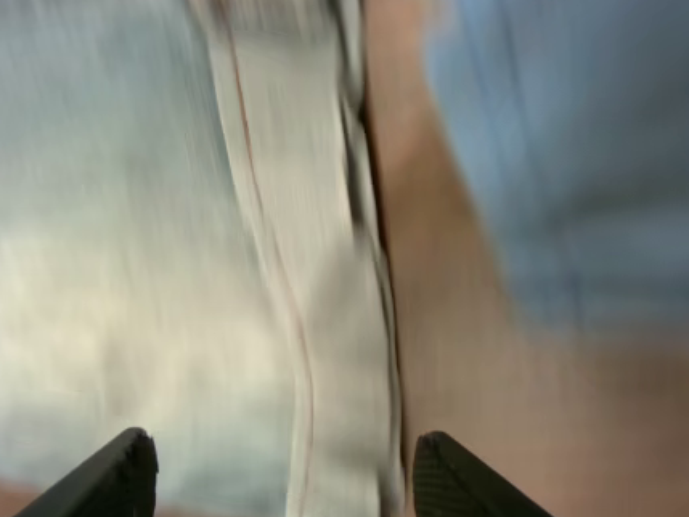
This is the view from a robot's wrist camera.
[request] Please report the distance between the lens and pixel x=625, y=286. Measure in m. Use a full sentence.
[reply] Pixel x=625, y=286 has a depth from the camera of 0.119 meters.
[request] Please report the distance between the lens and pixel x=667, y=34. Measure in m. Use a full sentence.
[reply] Pixel x=667, y=34 has a depth from the camera of 0.099 meters.
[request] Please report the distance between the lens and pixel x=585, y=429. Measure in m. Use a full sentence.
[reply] Pixel x=585, y=429 has a depth from the camera of 0.138 meters.
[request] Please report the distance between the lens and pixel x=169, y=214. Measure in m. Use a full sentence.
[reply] Pixel x=169, y=214 has a depth from the camera of 0.156 meters.
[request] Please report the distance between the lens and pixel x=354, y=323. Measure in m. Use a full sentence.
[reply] Pixel x=354, y=323 has a depth from the camera of 0.149 meters.
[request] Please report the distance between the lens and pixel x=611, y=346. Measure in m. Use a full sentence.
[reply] Pixel x=611, y=346 has a depth from the camera of 0.126 meters.
